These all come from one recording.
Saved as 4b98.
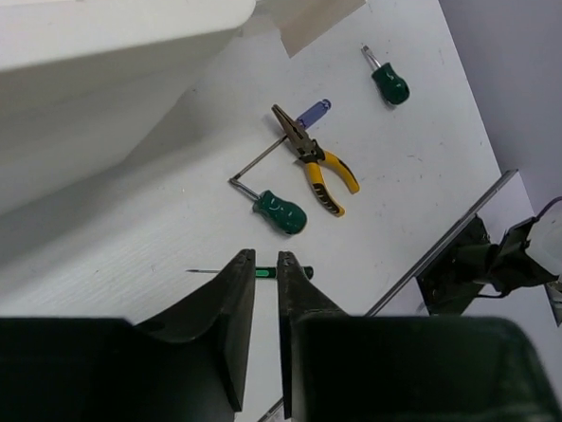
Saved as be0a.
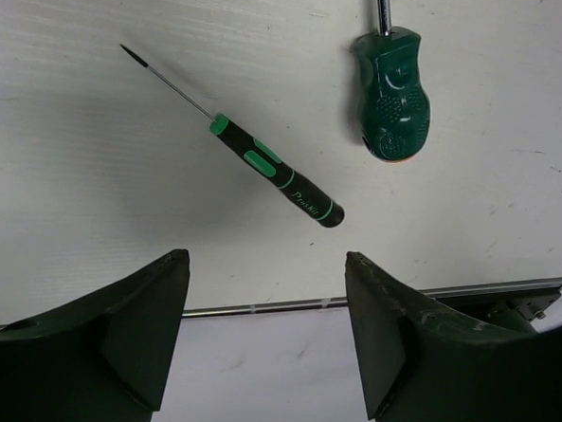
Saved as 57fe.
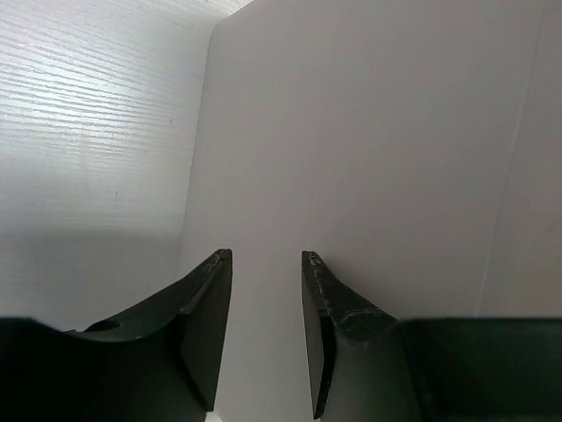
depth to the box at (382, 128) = 13.1 centimeters
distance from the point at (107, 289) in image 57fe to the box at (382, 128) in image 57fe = 22.6 centimeters
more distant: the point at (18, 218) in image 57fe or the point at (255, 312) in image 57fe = The point at (18, 218) in image 57fe
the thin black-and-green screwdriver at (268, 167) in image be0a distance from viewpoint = 19.1 centimeters
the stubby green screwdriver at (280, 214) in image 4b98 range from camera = 40.7 centimeters
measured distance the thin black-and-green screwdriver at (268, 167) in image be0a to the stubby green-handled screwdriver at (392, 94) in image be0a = 6.8 centimeters
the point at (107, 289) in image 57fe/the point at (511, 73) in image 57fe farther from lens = The point at (107, 289) in image 57fe
